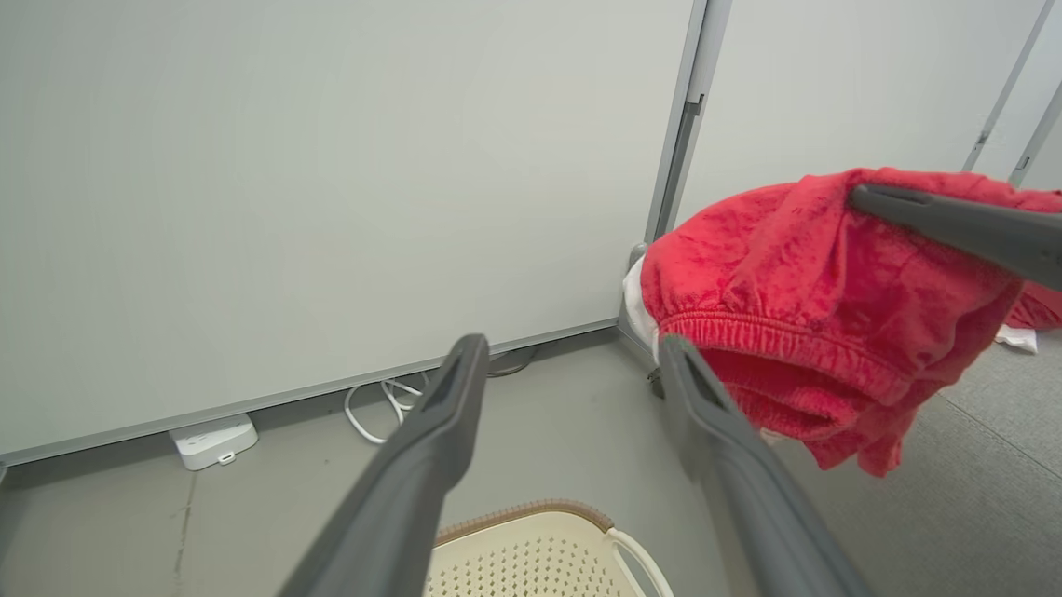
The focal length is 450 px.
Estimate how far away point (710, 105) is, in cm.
76.2
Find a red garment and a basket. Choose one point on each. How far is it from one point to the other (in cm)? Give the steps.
Red garment: at (838, 314), depth ~ 18.2 cm
Basket: at (533, 593), depth ~ 50.0 cm
Gap across the image ~ 35.1 cm
Depth gap = 50.0 - 18.2 = 31.8 cm
Distance = sqrt(gap across the image**2 + depth gap**2) = sqrt(35.1**2 + 31.8**2) = 47.4 cm
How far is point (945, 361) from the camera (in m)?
0.175
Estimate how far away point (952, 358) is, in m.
0.174
